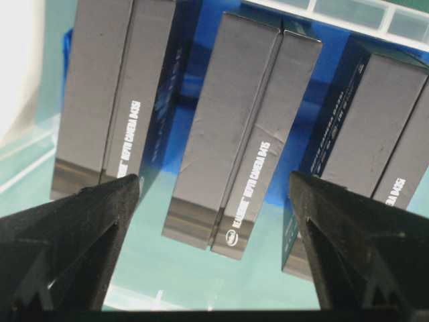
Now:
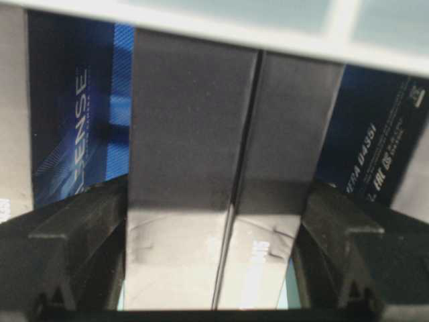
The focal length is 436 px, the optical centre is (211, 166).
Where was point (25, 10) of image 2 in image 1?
[174, 2]
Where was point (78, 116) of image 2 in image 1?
[173, 73]
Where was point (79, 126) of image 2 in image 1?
[172, 80]
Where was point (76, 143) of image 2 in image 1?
[169, 89]
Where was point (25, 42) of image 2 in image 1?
[170, 18]
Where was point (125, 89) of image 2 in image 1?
[194, 70]
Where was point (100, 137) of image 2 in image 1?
[175, 98]
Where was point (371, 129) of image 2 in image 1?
[341, 94]
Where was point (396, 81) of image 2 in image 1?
[355, 64]
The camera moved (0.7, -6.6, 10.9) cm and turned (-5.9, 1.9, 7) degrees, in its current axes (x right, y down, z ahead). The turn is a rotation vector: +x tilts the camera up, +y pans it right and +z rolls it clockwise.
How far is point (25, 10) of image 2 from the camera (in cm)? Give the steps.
In image 1: (174, 2)
Lens distortion: small
Corrected for the turn = (174, 2) rotated by (5.9, -1.9, -7) degrees = (134, -45)
Parallax in x = 134 − 25 = 109 px
Pixels from centre = 134 − 211 = -77 px
Depth = (focal length × move right − pixels from centre × move ahead) / parallax = (436 × 0.7 − (-77) × 10.9) / 109 = (305.2 − (-839.3)) / 109 = 1144.5 / 109 = 10.5 cm
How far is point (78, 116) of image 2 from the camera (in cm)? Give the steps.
In image 1: (173, 73)
Lens distortion: small
Corrected for the turn = (173, 73) rotated by (5.9, -1.9, -7) degrees = (143, 31)
Parallax in y = 31 − 116 = -85 px
Pixels from centre = 31 − 166 = -135 px
Depth = (focal length × move down − pixels from centre × move ahead) / parallax = (436 × (-6.6) − (-135) × 10.9) / (-85) = (-2877.6 − (-1471.5)) / (-85) = -1406.1 / (-85) = 16.5 cm
